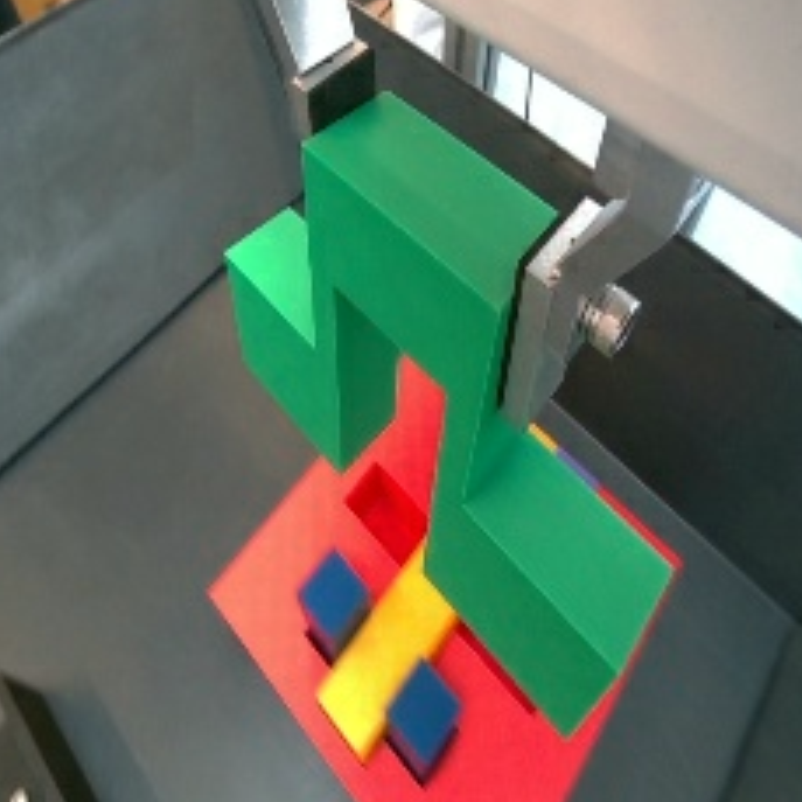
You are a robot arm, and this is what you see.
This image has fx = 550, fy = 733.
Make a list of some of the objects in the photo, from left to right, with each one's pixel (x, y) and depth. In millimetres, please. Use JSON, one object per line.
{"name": "blue block", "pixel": [334, 600], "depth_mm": 309}
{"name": "yellow block", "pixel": [411, 621], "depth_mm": 331}
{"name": "blue block", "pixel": [425, 712], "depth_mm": 285}

